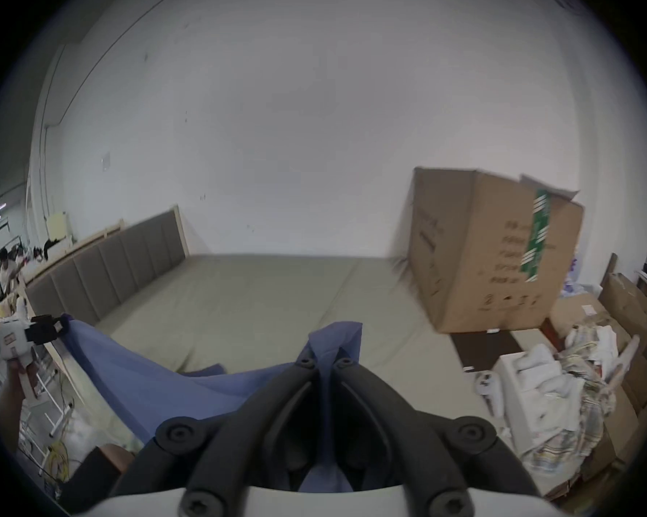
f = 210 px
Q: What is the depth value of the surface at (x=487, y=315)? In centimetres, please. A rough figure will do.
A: 53
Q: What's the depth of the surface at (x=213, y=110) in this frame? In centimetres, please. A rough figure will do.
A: 93
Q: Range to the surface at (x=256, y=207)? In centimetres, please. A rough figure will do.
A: 116
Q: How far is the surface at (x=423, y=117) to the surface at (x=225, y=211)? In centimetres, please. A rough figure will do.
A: 126
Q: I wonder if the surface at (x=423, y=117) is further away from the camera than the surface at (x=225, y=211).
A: No.
